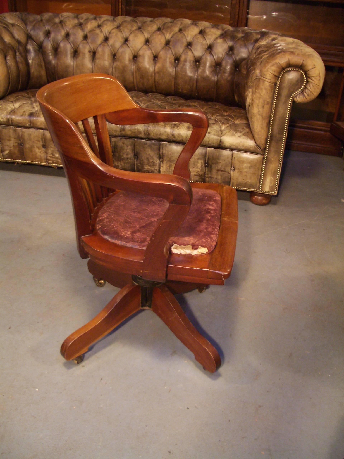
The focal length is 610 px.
[request] Distance of the worn leather seat cushion at (149, 212) from the lens? (in m) Format: JSON
[reply] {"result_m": 1.78}
[request] Distance of the four-legged pedestal base from the lens? (in m) Format: JSON
[reply] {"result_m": 1.90}
[request] Distance of the curved wooden armrest at (134, 181) from the lens? (in m) Format: JSON
[reply] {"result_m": 1.50}
